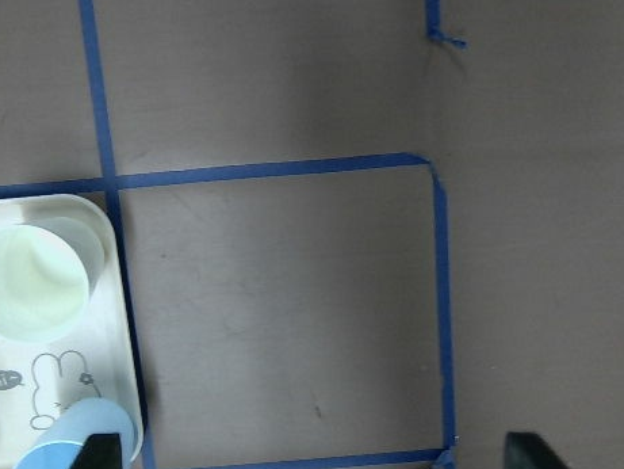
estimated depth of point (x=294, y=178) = 458 mm
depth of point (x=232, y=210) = 459 mm
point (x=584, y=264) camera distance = 490 mm
